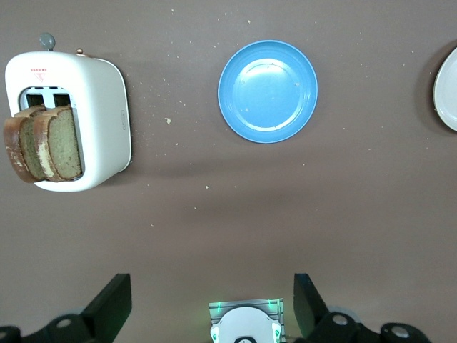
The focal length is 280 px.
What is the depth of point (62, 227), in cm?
65.9
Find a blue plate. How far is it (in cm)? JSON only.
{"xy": [268, 90], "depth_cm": 56.3}
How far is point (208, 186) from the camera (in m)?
0.630
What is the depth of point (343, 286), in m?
0.707
